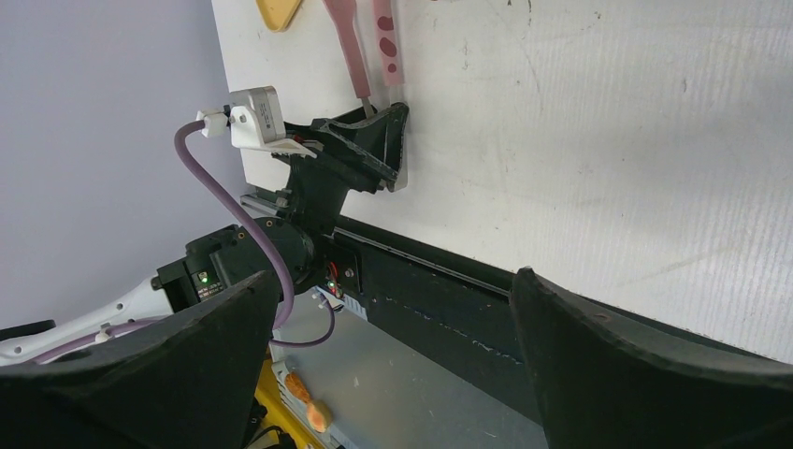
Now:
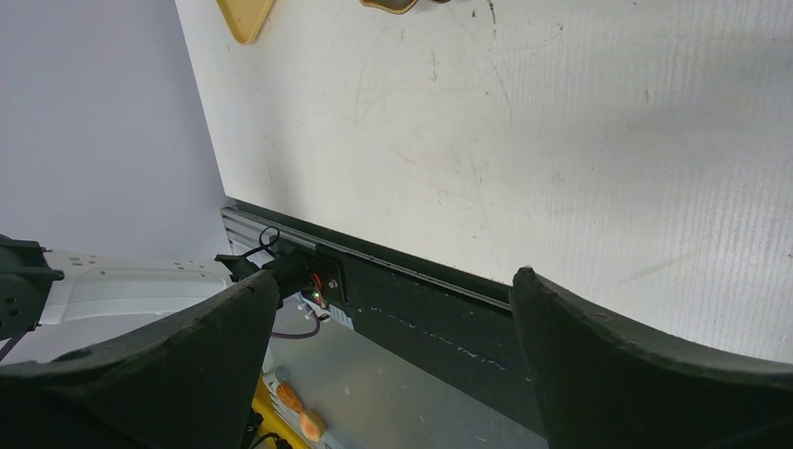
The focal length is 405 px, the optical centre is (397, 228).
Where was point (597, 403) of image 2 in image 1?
on the gripper
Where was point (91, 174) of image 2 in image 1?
[118, 154]
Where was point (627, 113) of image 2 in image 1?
[663, 104]
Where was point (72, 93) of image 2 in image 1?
[106, 73]
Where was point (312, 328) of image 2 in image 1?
[325, 318]
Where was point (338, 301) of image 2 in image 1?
[353, 291]
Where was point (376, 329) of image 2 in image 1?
[390, 320]
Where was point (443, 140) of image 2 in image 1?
[471, 129]
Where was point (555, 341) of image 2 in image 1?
on the gripper
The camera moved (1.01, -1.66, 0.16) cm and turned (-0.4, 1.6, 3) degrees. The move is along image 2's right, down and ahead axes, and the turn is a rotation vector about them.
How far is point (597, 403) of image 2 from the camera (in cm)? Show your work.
In image 1: it moves with the camera, so can't triangulate
Estimated depth ≈ 8.6 cm
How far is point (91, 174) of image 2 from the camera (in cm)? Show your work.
In image 1: (118, 154)
Lens distortion: small
Without the rotation = (118, 154) rotated by (0.4, -1.6, -3) degrees = (97, 165)
Parallax in y = 165 − 174 = -9 px, too small to triangulate
Estimated depth ≈ 68.1 cm
